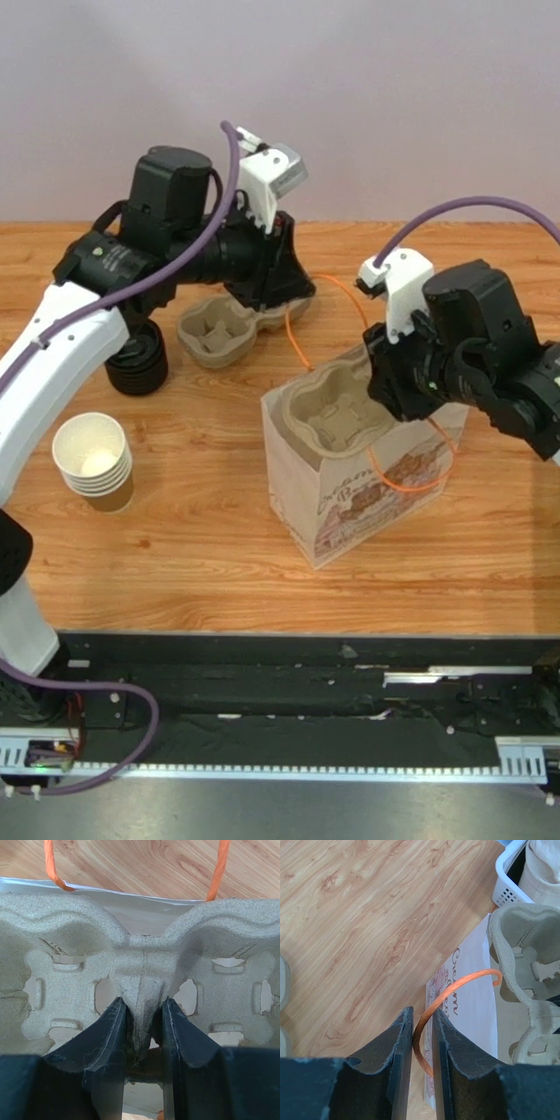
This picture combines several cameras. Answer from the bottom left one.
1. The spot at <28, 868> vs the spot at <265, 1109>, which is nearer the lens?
spot at <265, 1109>
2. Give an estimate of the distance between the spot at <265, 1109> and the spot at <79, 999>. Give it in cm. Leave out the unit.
15.2
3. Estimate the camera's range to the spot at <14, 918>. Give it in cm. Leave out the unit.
13.9
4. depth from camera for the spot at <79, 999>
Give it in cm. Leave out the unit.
17.4
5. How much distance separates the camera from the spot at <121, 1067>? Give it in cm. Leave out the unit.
10.1
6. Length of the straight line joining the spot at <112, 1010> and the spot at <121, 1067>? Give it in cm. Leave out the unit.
2.8
